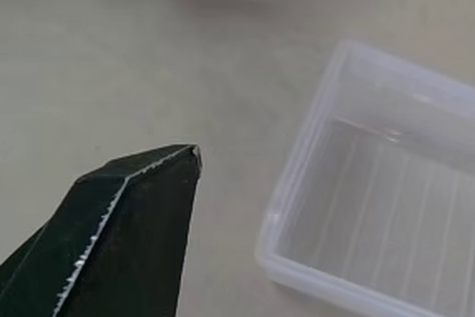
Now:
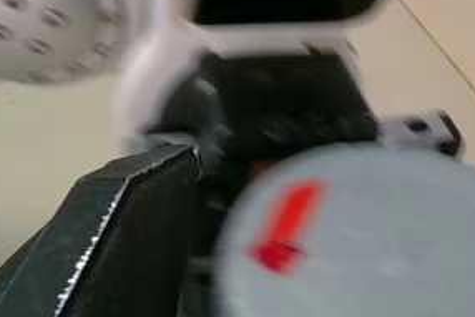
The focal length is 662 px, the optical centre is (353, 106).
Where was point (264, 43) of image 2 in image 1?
out of view
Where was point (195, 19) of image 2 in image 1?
out of view
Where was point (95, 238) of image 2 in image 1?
on the gripper
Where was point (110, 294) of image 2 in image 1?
on the gripper
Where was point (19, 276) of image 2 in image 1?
on the gripper
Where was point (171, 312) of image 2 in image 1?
on the gripper
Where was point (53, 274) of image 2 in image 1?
on the gripper
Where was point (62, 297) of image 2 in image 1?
on the gripper
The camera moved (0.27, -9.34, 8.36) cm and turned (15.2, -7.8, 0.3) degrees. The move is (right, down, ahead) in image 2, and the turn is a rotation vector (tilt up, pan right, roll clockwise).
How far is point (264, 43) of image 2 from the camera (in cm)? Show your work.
Same point in image 1: out of view, so can't triangulate
Estimated depth ≈ 14.7 cm
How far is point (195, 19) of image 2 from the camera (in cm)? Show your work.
Same point in image 1: out of view, so can't triangulate
Estimated depth ≈ 13.3 cm
